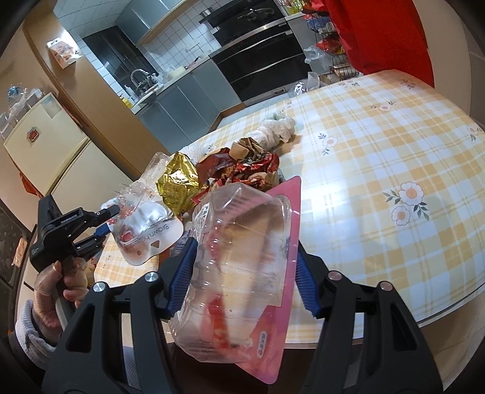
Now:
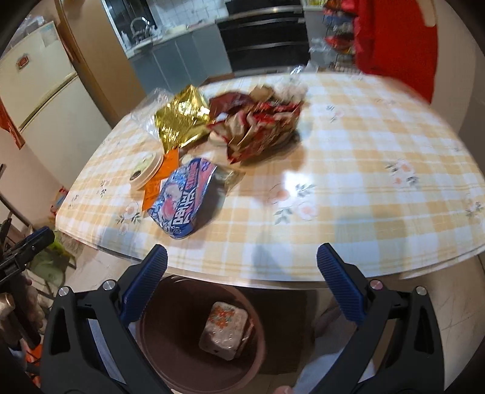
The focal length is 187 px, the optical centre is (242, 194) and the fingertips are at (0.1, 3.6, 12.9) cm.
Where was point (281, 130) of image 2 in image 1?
[262, 189]
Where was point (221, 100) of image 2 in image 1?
[204, 165]
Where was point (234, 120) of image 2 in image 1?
[214, 188]
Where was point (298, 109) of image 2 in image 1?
[277, 158]
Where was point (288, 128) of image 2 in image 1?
[268, 186]
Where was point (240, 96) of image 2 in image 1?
[218, 159]
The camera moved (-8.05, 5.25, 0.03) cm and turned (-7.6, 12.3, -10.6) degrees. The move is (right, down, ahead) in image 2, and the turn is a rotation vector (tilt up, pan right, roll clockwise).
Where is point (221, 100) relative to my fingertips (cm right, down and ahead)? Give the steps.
Same point in image 1: (204, 165)
Lens distortion: small
Corrected for the turn = (204, 165) rotated by (7.6, -12.3, 10.6) degrees = (167, 125)
Disparity in x = 167 - 221 = -54 px
Pixels from centre = 167 - 242 = -75 px
Depth = (focal length * move right - pixels from centre * move ahead) / disparity = (187 * (-8.05) - (-75) * 0.03) / (-54) = (-1505.35 - (-2.25)) / (-54) = -1503.1 / (-54) = 27.8 cm
Right of the camera ~ -3.6 cm
Down from the camera ~ -15.4 cm
From the fingertips = (right, down, depth) - fingertips = (-3.6, -15.4, 27.8) - (0.1, 3.6, 12.9) = (-3.7, -19.0, 14.9) cm
Between the fingers? no
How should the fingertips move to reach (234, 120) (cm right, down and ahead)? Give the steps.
Same point in image 1: (214, 188)
Lens distortion: small
Corrected for the turn = (214, 188) rotated by (7.6, -12.3, 10.6) degrees = (174, 153)
Disparity in x = 174 - 234 = -60 px
Pixels from centre = 174 - 242 = -68 px
Depth = (focal length * move right - pixels from centre * move ahead) / disparity = (187 * (-8.05) - (-68) * 0.03) / (-60) = (-1505.35 - (-2.04)) / (-60) = -1503.31 / (-60) = 25.1 cm
Right of the camera ~ -1.2 cm
Down from the camera ~ -10.6 cm
From the fingertips = (right, down, depth) - fingertips = (-1.2, -10.6, 25.1) - (0.1, 3.6, 12.9) = (-1.3, -14.2, 12.2) cm
Between the fingers? no
